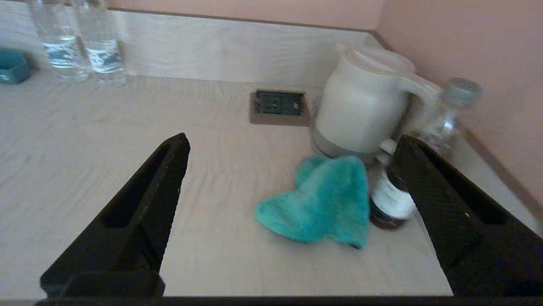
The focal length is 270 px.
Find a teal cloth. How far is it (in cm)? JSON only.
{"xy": [312, 213], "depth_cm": 36.9}
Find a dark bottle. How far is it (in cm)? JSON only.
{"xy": [393, 207], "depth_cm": 37.5}
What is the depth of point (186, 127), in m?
0.557
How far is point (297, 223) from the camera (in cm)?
36.9
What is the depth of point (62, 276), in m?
0.060
